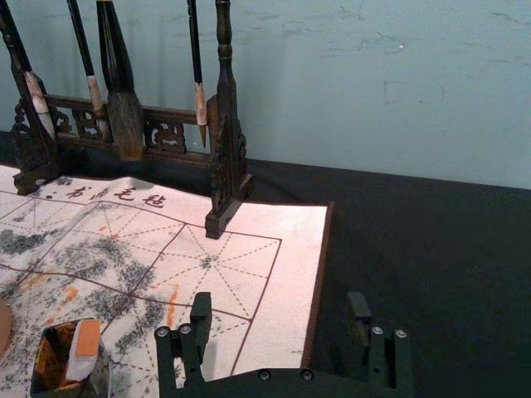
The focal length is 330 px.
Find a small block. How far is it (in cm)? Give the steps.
Location: (87, 346)
Edge pixels: (86, 354), (91, 319)
Apparent span = √((91 − 86)² + (354 − 319)²) = 35 px
Real span ≈ 2.0 cm
Depth = focal length × real span ÷ apparent span = 330 × 2.0 ÷ 35 = 18.9 cm
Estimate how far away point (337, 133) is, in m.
0.41
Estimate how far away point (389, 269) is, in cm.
27.8
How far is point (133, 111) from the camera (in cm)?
30.8
